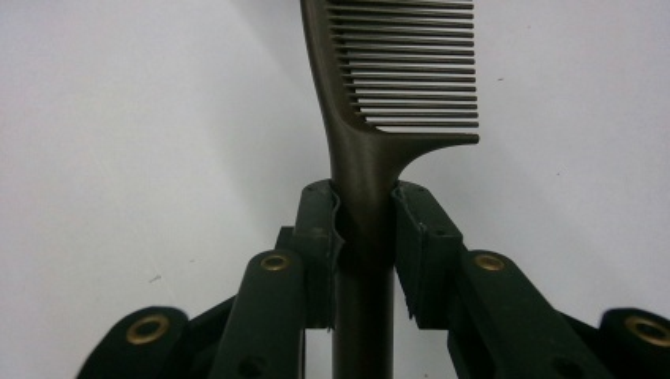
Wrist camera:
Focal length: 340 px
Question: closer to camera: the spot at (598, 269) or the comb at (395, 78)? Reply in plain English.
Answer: The nearer one is the comb at (395, 78).

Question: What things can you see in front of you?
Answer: I can see a dark comb, my black gripper fingers and a plain pale surface behind them.

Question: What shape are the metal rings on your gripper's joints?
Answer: They are round, like small brass-coloured rings.

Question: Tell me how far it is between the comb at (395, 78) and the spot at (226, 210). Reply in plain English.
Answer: Approximately 12 centimetres.

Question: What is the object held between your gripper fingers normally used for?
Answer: Combing hair

